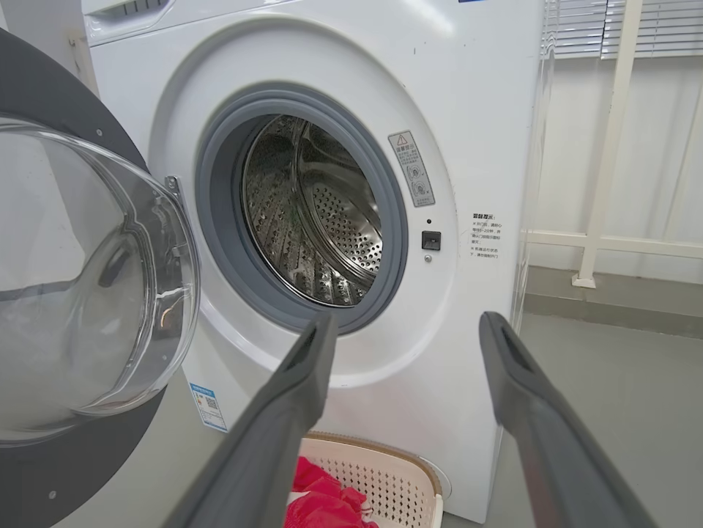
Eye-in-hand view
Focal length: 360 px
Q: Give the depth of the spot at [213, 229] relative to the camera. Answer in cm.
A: 53.0 cm
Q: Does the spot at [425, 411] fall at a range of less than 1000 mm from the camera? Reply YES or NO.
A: YES
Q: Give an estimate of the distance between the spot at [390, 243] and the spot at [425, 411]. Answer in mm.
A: 222 mm
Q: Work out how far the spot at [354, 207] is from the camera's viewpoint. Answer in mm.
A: 720 mm
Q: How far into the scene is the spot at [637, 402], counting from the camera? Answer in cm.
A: 67.3 cm
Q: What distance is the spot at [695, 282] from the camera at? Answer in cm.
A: 94.7 cm
